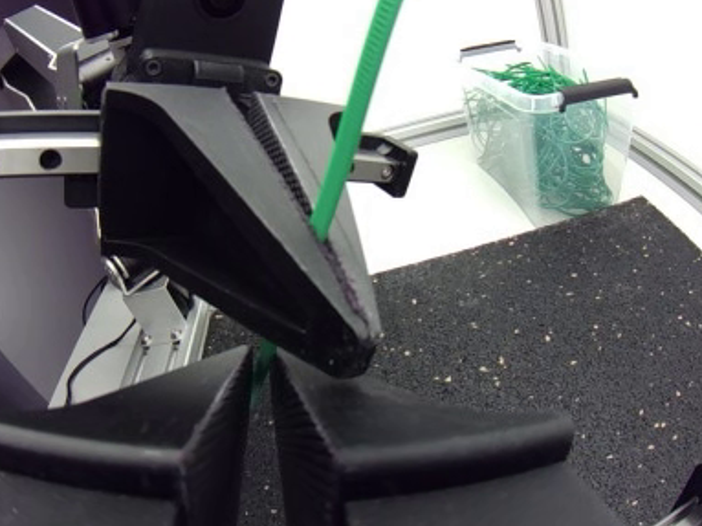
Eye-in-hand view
1. How far away from the viewer does the point at (310, 270) sit? A rough figure will do. Answer in a sentence.
Its depth is about 0.07 m.
2. How far back from the lens is the point at (431, 286)? A rough figure will do. Answer in a sentence.
It's 0.44 m away.
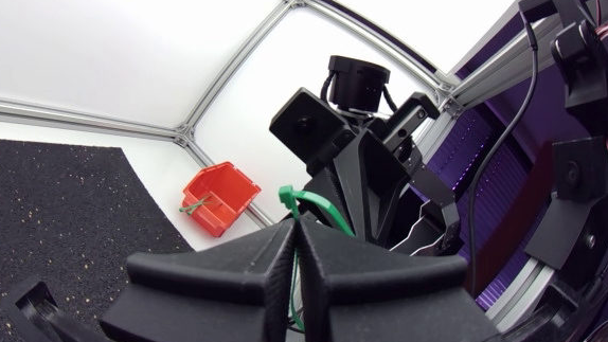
3. How far away from the viewer does the point at (125, 71) sit? A rough figure will do. Answer in a sentence.
Its depth is about 0.49 m.
4. How far back from the lens is the point at (153, 270)? A rough figure will do. Answer in a sentence.
It's 0.04 m away.
